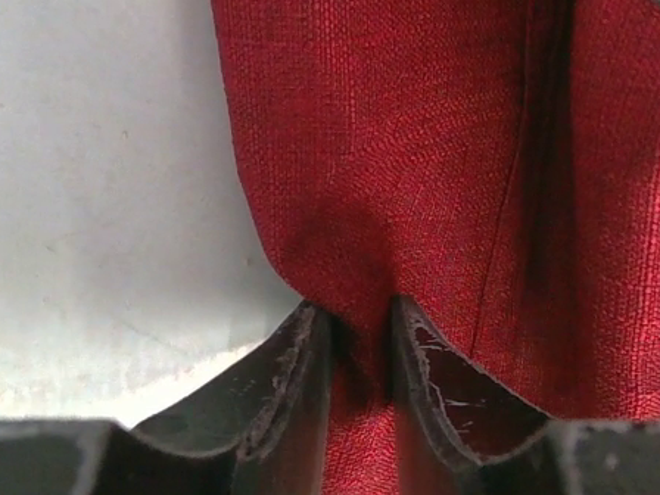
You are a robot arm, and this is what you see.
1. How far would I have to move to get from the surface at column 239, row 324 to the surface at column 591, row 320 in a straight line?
about 0.076 meters
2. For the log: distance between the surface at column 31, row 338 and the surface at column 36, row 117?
about 0.041 meters
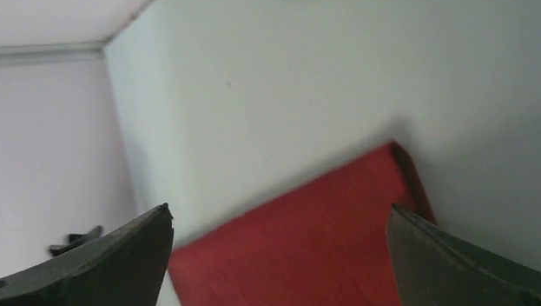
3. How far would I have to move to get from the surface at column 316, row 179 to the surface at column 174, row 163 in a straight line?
about 0.279 meters
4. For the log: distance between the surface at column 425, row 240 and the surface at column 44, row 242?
about 0.806 meters
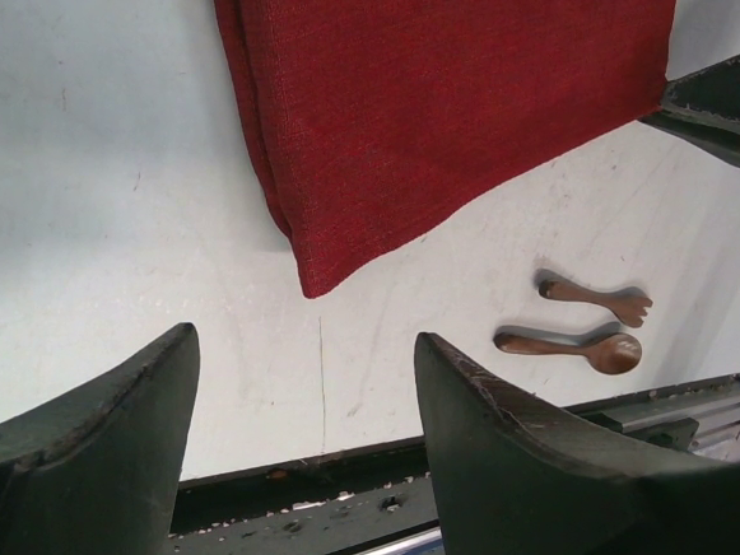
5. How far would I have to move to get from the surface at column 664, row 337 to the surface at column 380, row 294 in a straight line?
about 0.337 meters
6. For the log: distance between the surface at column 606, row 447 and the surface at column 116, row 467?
about 0.072 meters
